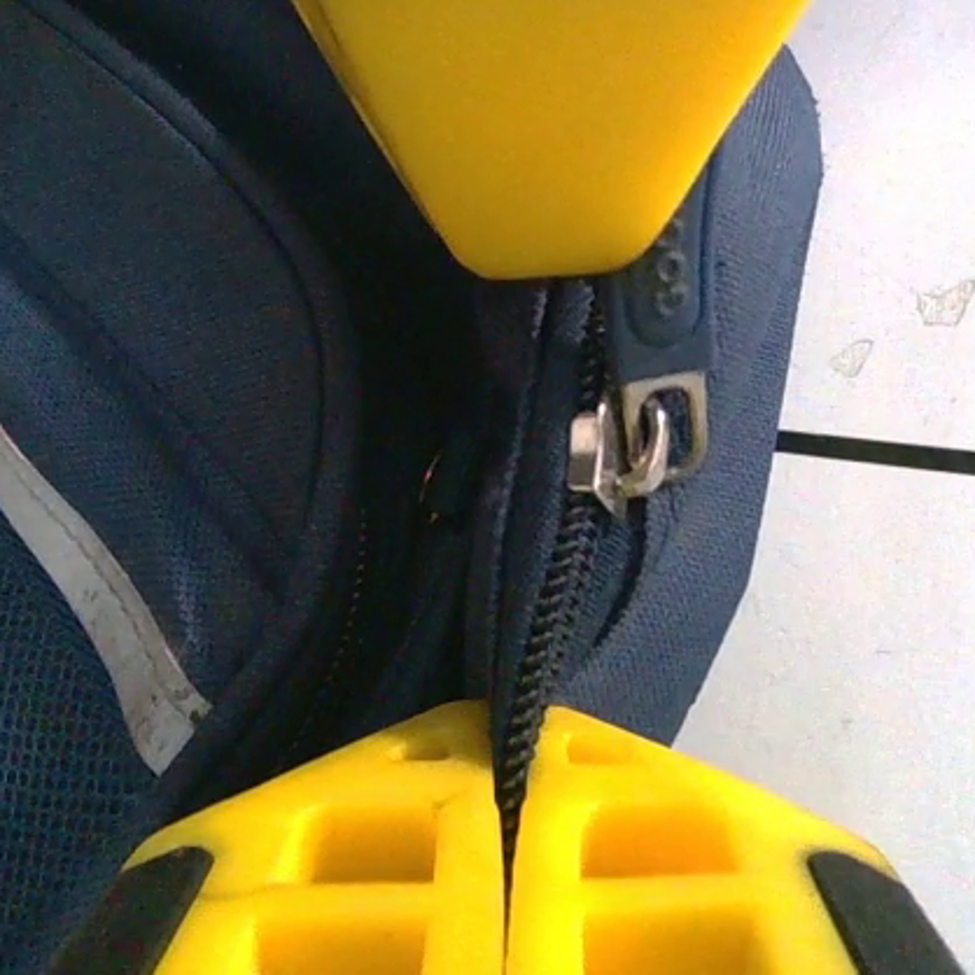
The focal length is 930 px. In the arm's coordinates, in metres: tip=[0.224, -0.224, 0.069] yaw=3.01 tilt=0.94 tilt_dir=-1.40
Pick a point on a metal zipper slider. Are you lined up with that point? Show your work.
Metal zipper slider: at (635, 439)
Where the gripper would land if lowered vertically: (640, 782)
Gap right in the image ≈ 0.021 m
Gap up in the image ≈ 0.024 m
Image right, in the arm's axes = (cos(yaw), sin(yaw)) = (cos(3.01), sin(3.01)) = (-0.991, 0.131)
Image up, in the arm's axes = (-sin(yaw), cos(yaw)) = (-0.131, -0.991)
Move = gap right * image right + gap up * image up = 0.021 * (-0.991, 0.131) + 0.024 * (-0.131, -0.991) = (-0.024, -0.021) m
New position = tip + move = (0.224, -0.224) + (-0.024, -0.021) = (0.200, -0.245) m
Distance to move = sqrt((-0.024)^2 + (-0.021)^2) = 0.032 m
Lined up (within 0.02 m)? 0.032 >= 0.02, so no
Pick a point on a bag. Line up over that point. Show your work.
Bag: at (43, 439)
Where the gripper would land if lowered vertically: (640, 782)
Gap right in the image ≈ -0.059 m
Gap up in the image ≈ 0.040 m
Image right, in the arm's axes = (cos(yaw), sin(yaw)) = (cos(3.01), sin(3.01)) = (-0.991, 0.131)
Image up, in the arm's axes = (-sin(yaw), cos(yaw)) = (-0.131, -0.991)
Move = gap right * image right + gap up * image up = -0.059 * (-0.991, 0.131) + 0.040 * (-0.131, -0.991) = (0.053, -0.047) m
New position = tip + move = (0.224, -0.224) + (0.053, -0.047) = (0.277, -0.271) m
Distance to move = sqrt(0.053^2 + (-0.047)^2) = 0.071 m
Lined up before moving (within 0.02 m)? 0.071 >= 0.02, so no
